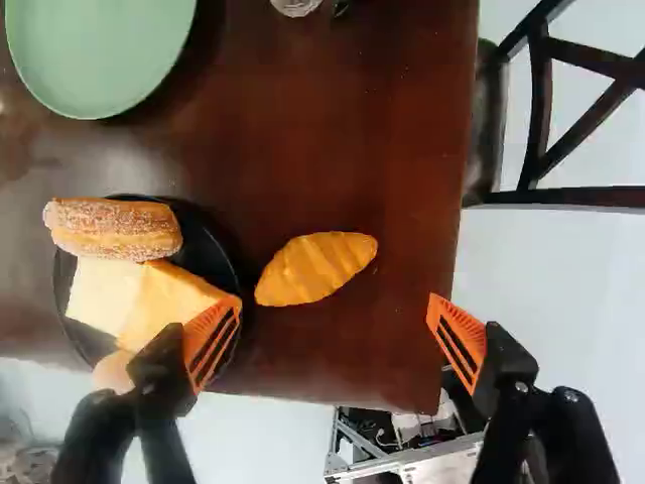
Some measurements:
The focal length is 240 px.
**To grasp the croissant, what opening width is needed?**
Approx. 67 millimetres.

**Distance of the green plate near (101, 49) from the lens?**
Approx. 256 millimetres.

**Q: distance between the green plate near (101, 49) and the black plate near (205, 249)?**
Approx. 251 millimetres.

